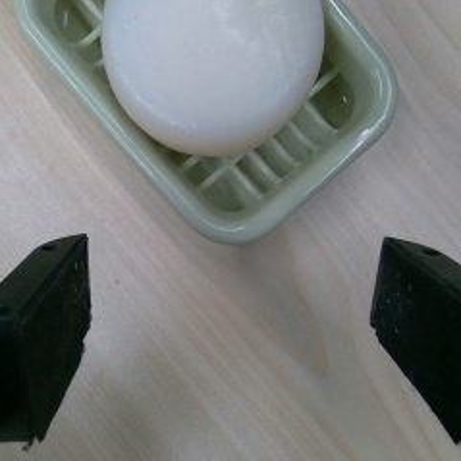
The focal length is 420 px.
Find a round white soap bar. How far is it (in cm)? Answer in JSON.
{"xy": [213, 60], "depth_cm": 11.6}
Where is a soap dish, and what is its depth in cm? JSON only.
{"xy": [234, 195], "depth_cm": 16.0}
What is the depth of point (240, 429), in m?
0.182
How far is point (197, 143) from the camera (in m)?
0.125
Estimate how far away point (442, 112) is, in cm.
16.6
